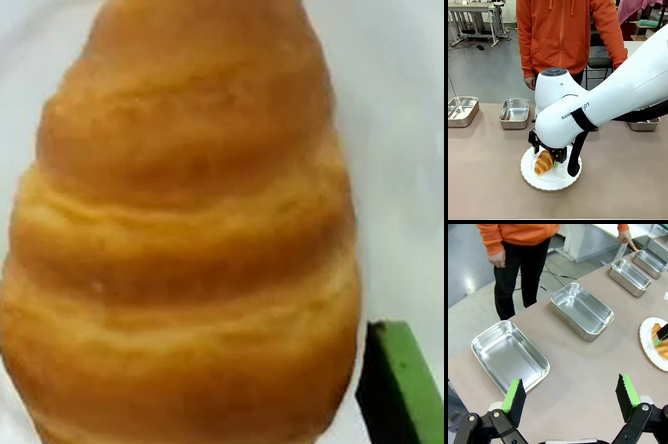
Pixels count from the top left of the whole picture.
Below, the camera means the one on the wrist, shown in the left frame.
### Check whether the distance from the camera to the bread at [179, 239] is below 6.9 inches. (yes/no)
yes

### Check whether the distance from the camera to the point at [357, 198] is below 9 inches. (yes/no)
yes

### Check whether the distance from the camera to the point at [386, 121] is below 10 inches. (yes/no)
yes

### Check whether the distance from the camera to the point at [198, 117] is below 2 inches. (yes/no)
no

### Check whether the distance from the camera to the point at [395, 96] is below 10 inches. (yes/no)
yes

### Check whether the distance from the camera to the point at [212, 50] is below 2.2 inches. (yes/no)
no

